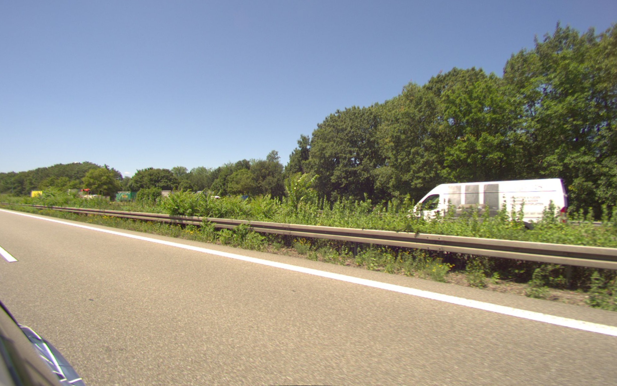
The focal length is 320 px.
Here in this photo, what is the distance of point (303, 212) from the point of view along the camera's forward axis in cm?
885

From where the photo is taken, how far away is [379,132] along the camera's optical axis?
1817 inches

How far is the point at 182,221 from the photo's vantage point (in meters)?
12.5

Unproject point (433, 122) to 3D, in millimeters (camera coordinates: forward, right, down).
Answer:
(37887, 15262, -7940)

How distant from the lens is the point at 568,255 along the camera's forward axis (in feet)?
15.9

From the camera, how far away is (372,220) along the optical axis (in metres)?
7.25

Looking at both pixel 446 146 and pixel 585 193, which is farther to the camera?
pixel 446 146

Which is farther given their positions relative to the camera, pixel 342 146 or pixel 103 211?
pixel 342 146

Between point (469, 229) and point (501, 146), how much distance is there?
35.3 m

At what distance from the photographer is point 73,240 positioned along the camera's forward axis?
430 inches

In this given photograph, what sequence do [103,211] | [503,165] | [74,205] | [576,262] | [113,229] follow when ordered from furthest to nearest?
[503,165] > [74,205] > [103,211] > [113,229] > [576,262]

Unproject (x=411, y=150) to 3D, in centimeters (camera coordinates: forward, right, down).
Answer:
(3659, 1229, -462)

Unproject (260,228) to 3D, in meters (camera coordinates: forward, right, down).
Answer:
(9.42, -1.28, 1.06)

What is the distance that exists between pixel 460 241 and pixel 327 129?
52668 mm

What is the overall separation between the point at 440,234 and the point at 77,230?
49.7 ft

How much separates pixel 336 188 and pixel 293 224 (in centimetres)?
5289

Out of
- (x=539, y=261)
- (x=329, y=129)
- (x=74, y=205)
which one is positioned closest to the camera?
(x=539, y=261)

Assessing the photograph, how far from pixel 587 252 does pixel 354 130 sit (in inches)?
1811

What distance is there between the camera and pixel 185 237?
11.6m

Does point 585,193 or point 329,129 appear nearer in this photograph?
point 585,193

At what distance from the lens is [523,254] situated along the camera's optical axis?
17.0 ft

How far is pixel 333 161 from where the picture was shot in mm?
61561

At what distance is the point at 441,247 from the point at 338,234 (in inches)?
92.4
